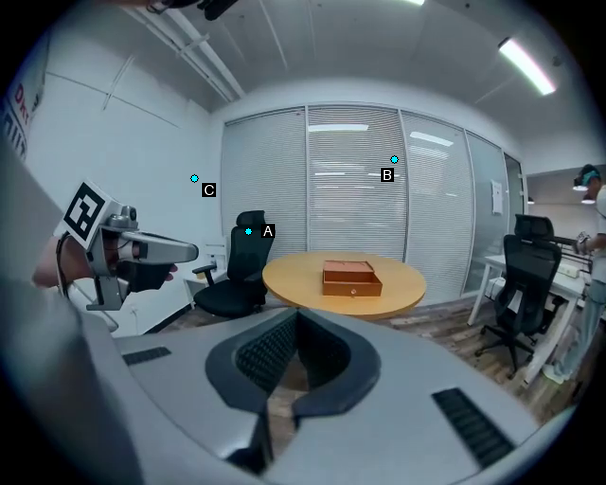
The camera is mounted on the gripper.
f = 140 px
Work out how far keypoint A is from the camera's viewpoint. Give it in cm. 141
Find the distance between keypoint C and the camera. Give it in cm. 143
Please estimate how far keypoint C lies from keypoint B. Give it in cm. 233
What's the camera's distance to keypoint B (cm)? 128
